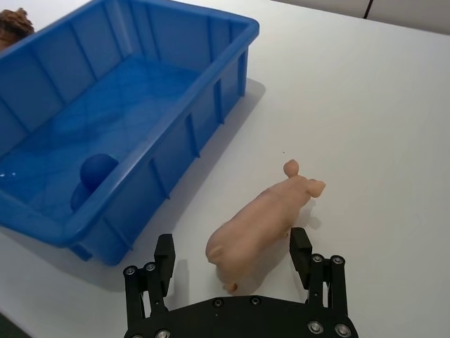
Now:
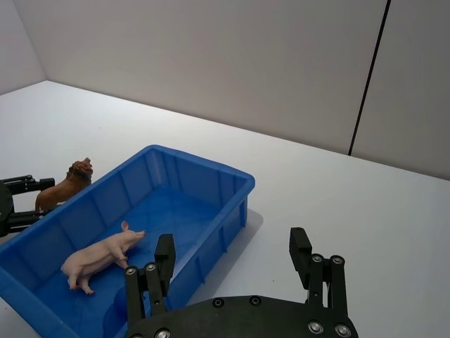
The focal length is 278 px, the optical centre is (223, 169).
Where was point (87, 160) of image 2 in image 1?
[22, 11]
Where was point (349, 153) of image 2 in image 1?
[366, 16]
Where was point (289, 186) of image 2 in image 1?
[294, 52]
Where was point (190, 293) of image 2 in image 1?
[181, 167]
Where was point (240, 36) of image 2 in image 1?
out of view
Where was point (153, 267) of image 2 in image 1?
on the gripper
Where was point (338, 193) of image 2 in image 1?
[354, 59]
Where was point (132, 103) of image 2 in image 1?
out of view
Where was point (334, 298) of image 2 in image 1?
on the gripper
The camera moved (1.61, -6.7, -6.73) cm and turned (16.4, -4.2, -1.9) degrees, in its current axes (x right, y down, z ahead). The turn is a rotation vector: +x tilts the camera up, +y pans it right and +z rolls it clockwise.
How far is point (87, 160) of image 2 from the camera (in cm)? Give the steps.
Same point in image 1: (22, 11)
Lens distortion: small
Corrected for the turn = (22, 11) rotated by (-16.4, 4.2, 1.9) degrees = (74, 103)
Shift in y = 103 - 160 = -57 px
Pixels from centre = 103 - 169 = -66 px
Depth = (focal length * move down - pixels from centre * move ahead) / shift = (278 * (-6.7) - (-66) * (-6.73)) / (-57) = (-1862.6 - 444.18) / (-57) = -2306.78 / (-57) = 40.5 cm
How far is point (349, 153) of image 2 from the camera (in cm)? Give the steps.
Same point in image 1: (366, 16)
Lens distortion: small
Corrected for the turn = (366, 16) rotated by (-16.4, 4.2, 1.9) degrees = (380, 109)
Shift in y = 109 - 153 = -44 px
Pixels from centre = 109 - 169 = -60 px
Depth = (focal length * move down - pixels from centre * move ahead) / shift = (278 * (-6.7) - (-60) * (-6.73)) / (-44) = (-1862.6 - 403.8) / (-44) = -2266.4 / (-44) = 51.5 cm
